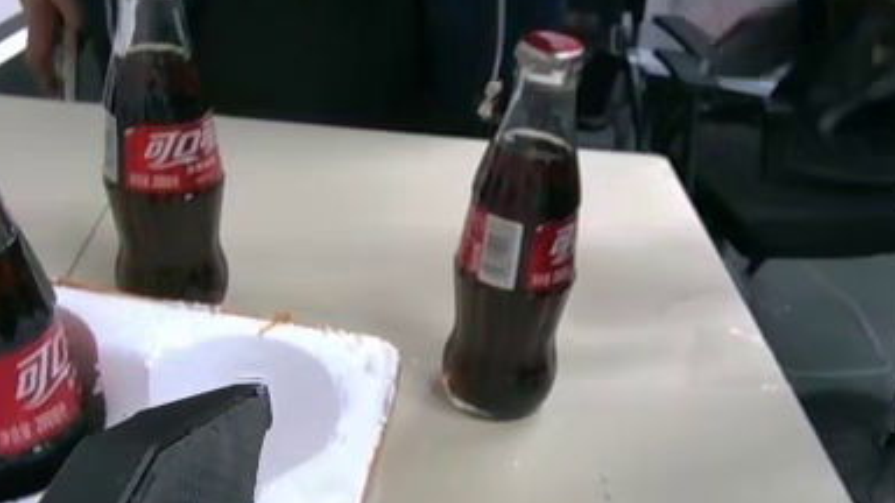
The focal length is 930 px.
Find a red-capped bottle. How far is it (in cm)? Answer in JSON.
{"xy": [516, 250], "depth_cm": 39.9}
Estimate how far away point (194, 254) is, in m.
0.460
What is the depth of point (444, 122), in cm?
80.9
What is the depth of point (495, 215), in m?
0.398
